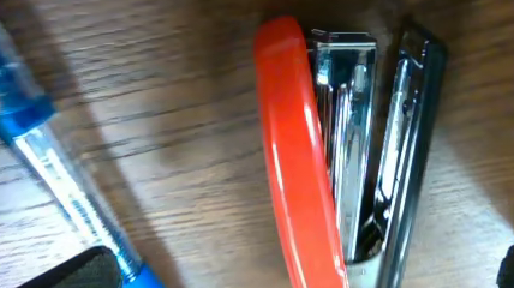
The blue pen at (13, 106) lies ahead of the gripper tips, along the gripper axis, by 1 cm.
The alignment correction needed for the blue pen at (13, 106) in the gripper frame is 7 cm left and 4 cm up.
